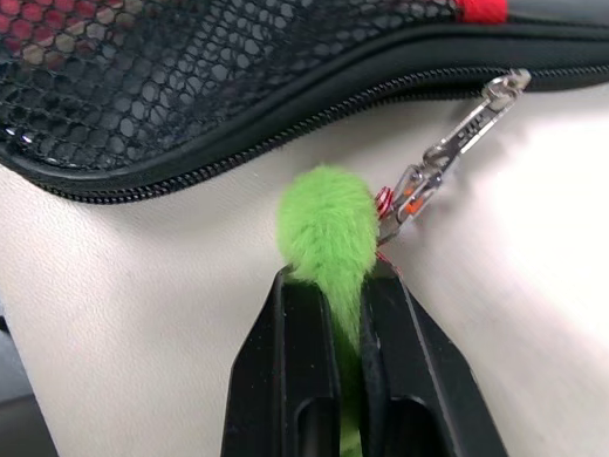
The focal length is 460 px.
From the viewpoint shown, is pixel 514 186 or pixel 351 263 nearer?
pixel 351 263

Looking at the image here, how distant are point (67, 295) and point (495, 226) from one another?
0.11 metres

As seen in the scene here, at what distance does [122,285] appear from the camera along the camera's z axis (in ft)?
0.37

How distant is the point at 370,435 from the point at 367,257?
0.03m

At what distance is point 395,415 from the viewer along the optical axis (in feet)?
0.21

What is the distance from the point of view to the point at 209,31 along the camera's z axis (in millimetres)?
105

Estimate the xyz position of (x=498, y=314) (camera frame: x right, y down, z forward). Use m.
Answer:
(0.046, 0.020, 0.111)

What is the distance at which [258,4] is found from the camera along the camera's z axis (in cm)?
10.8

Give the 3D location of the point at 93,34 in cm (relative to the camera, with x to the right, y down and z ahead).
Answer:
(-4.8, -4.4, 10.2)

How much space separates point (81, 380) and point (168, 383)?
0.073ft

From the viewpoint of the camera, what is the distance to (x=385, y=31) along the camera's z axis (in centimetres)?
9.8

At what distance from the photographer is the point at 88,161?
0.313 feet

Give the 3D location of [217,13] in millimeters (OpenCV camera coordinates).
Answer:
(-20, -50, 106)

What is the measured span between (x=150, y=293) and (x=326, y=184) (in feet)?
0.17

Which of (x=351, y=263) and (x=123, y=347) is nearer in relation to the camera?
(x=351, y=263)

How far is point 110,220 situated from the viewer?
113 millimetres

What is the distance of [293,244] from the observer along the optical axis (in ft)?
0.28

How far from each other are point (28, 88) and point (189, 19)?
0.04 metres

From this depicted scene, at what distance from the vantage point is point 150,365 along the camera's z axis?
109 millimetres

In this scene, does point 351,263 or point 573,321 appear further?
point 573,321
